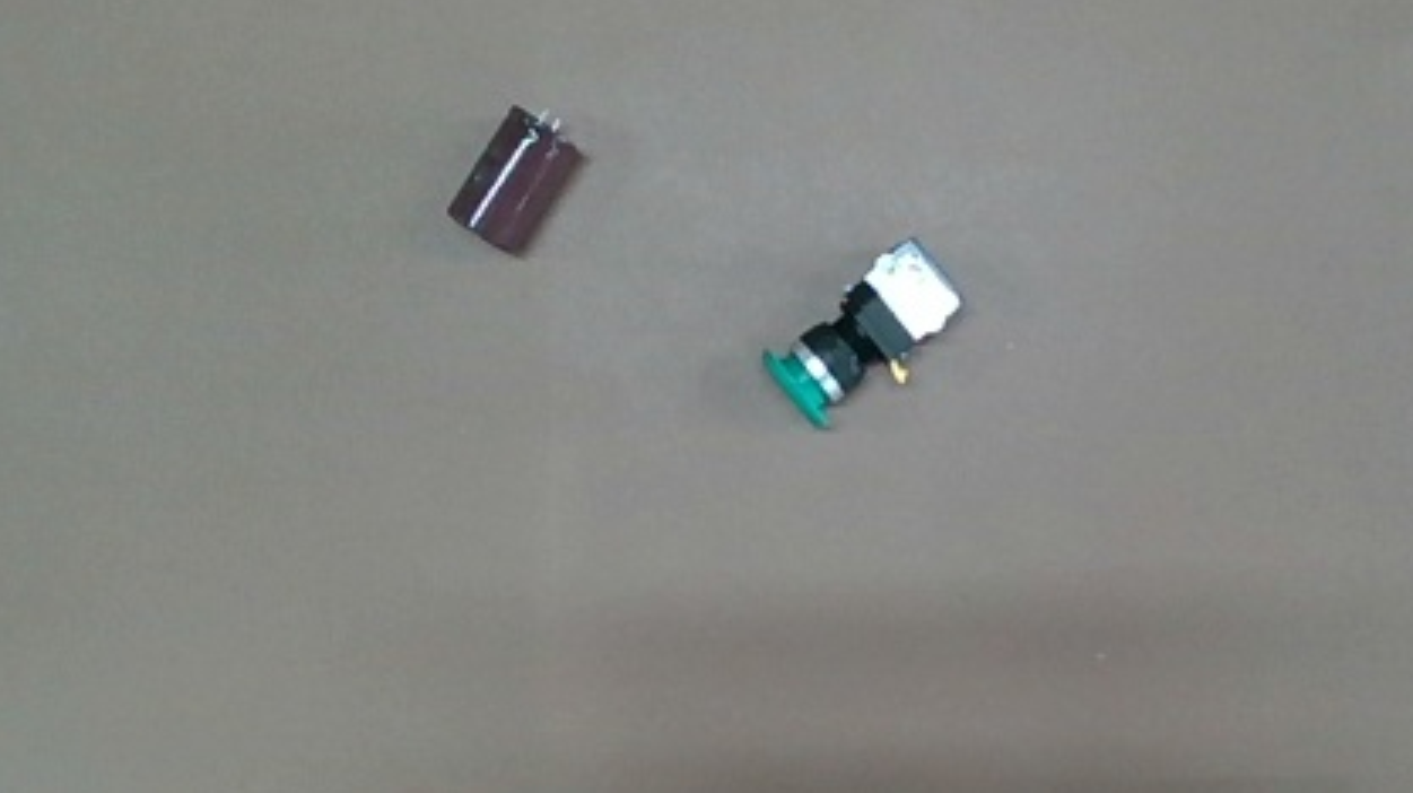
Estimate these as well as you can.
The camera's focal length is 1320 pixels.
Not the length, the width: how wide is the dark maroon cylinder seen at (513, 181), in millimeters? 34 mm
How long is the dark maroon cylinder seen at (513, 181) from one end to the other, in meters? I'd put the dark maroon cylinder seen at (513, 181) at 0.05 m.
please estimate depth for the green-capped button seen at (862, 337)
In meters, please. The green-capped button seen at (862, 337) sits about 0.52 m away.
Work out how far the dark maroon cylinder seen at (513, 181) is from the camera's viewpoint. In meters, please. I'd say 0.52 m.
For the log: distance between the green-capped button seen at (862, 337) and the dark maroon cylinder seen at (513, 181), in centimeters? Roughly 15 cm.
